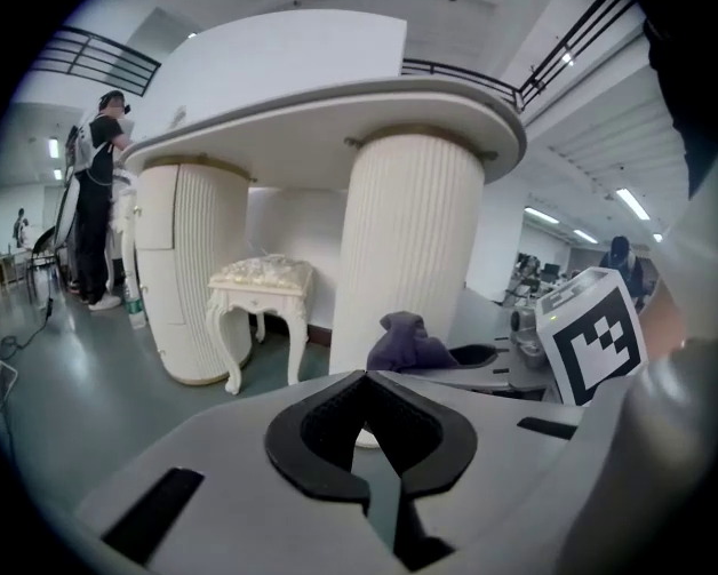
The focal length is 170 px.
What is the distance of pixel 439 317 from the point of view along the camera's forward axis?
0.289 m

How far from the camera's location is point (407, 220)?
0.801ft

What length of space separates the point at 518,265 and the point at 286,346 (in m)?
4.335

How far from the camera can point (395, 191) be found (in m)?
0.240

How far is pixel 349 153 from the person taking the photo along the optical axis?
0.338 meters

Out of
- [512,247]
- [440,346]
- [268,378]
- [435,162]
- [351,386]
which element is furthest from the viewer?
[512,247]

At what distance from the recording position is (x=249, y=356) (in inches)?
26.12

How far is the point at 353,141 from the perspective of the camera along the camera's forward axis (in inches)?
10.90

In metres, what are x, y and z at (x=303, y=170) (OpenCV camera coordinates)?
(-0.175, -0.368, 0.470)

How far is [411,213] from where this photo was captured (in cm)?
24.0

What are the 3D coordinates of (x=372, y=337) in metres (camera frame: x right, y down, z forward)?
(0.025, 0.095, 0.318)

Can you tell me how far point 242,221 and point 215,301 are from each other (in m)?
0.319

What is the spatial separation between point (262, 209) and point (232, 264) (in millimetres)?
451

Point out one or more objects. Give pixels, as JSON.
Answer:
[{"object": "black balcony railing", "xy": [100, 54]}, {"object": "person", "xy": [97, 202]}]

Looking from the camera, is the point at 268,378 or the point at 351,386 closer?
the point at 351,386

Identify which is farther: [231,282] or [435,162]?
[231,282]

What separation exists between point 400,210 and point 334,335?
0.288 metres

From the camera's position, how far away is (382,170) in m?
0.242
